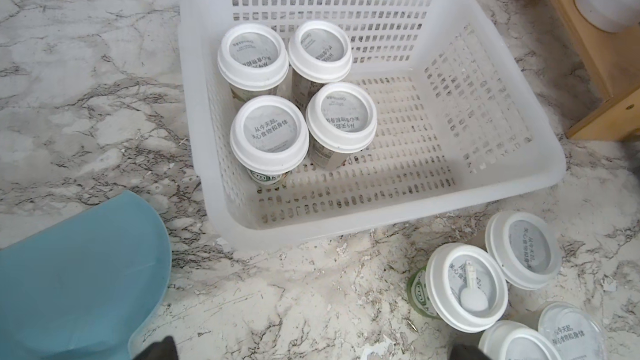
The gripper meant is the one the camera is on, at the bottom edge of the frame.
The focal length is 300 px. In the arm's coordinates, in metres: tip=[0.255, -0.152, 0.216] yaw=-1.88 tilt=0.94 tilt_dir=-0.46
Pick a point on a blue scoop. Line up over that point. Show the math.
Blue scoop: pixel (66, 286)
Spot straight below the gripper: (267, 348)
Error right in the image ≈ -0.178 m
Error up in the image ≈ 0.045 m
Image right, in the arm's axes = (cos(yaw), sin(yaw)) = (cos(-1.88), sin(-1.88)) = (-0.304, -0.953)
Image up, in the arm's axes = (-sin(yaw), cos(yaw)) = (0.953, -0.304)
Move = error right × image right + error up × image up = -0.178 × (-0.304, -0.953) + 0.045 × (0.953, -0.304) = (0.097, 0.156) m
Goal = tip + move = (0.255, -0.152) + (0.097, 0.156) = (0.352, 0.004) m
Distance to move = √(0.097² + 0.156²) = 0.184 m
Lined up before the move (within 0.02 m)? 0.184 ≥ 0.02, so no
